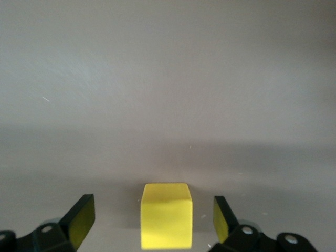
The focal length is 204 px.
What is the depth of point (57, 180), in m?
0.24
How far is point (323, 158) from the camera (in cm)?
23.5
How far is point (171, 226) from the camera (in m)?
0.20
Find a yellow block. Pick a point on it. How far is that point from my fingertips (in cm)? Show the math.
Where the fingertips would meet: at (156, 200), depth ≈ 16.4 cm
Yellow block: at (166, 222), depth ≈ 19.7 cm
Ahead = object depth - fingertip depth = 19.7 - 16.4 = 3.3 cm
Right of the fingertips ≈ 0.8 cm
Down from the fingertips ≈ 3.3 cm
Distance = √(ahead² + right² + down²) = √(3.3² + 0.8² + 3.3²) = 4.7 cm
